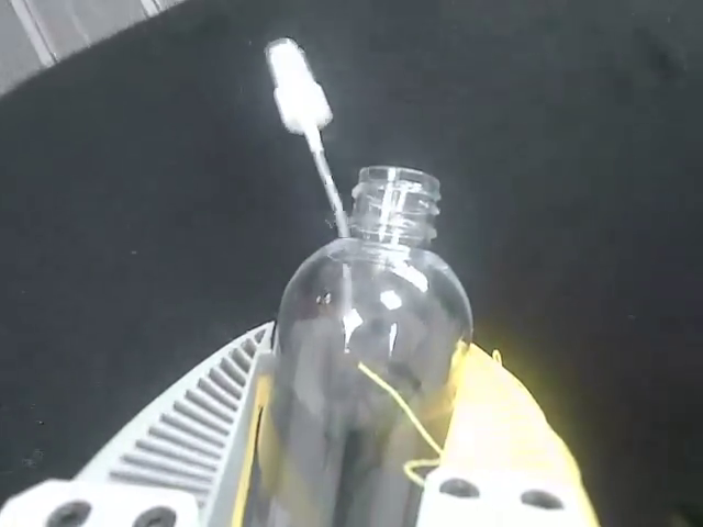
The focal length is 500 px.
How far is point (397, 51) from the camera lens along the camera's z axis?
10.50 inches

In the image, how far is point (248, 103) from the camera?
26.7 centimetres

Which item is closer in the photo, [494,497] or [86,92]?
[494,497]

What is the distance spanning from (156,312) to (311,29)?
17.1cm

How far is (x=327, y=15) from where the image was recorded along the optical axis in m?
0.273

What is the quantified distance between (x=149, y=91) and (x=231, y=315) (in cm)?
13.0

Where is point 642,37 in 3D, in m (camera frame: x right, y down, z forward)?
(0.157, -0.113, 0.259)

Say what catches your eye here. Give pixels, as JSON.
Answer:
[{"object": "uncapped bottle", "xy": [374, 295]}]

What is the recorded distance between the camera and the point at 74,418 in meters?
0.248

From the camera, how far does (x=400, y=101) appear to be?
0.262 metres

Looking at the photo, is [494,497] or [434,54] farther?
[434,54]

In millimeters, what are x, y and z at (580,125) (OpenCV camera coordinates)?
(122, -66, 253)

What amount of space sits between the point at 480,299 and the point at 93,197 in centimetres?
20.6

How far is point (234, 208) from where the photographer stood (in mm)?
259

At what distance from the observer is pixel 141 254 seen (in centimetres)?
25.7

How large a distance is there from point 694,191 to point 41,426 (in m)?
0.343

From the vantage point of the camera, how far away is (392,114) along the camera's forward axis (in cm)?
26.1
